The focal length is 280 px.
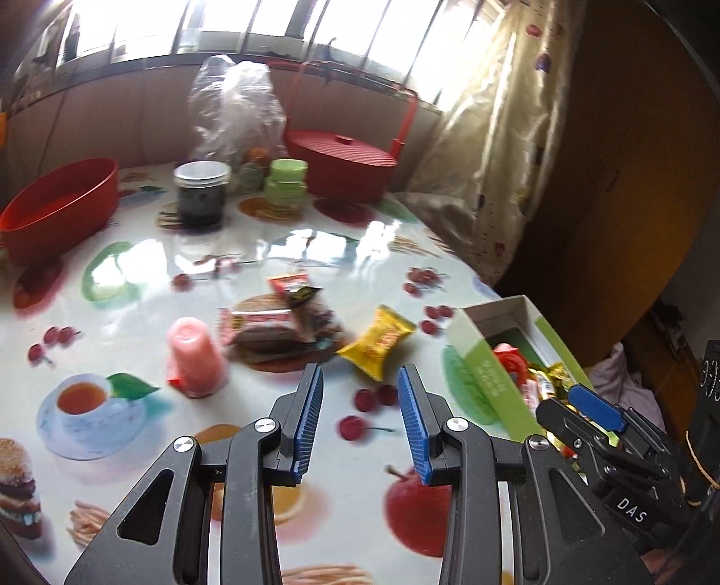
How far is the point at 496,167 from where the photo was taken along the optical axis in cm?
59.3

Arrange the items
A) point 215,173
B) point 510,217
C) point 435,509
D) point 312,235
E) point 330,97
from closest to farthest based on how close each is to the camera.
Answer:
1. point 435,509
2. point 215,173
3. point 312,235
4. point 330,97
5. point 510,217

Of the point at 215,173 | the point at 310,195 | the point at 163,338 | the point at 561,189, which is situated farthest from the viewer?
the point at 561,189

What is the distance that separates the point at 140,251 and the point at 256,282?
0.143 metres

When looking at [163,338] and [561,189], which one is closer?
[163,338]

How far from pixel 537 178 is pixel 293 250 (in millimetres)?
680

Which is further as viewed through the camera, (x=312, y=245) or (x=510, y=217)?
(x=510, y=217)

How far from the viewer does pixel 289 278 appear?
0.857 feet

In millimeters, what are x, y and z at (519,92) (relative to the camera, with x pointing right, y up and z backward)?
(436, 565, -482)

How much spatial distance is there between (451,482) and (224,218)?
13.60 inches

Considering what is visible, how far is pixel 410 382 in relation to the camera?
0.104 metres

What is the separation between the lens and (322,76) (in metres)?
0.438

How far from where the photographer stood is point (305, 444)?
76 mm

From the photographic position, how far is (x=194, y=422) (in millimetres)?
145

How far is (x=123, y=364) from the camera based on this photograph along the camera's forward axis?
14.6 centimetres

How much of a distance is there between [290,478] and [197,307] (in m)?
0.191

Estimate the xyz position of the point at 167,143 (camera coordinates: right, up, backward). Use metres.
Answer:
(-0.365, 0.305, -0.370)

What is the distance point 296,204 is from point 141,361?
28.5cm

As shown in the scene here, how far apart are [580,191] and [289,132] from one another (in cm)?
90.5

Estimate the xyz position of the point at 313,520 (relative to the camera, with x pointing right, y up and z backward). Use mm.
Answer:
(-26, -131, -127)

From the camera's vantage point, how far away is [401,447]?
17.9 cm

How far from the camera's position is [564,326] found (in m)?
0.806

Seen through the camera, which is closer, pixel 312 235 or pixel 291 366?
pixel 291 366
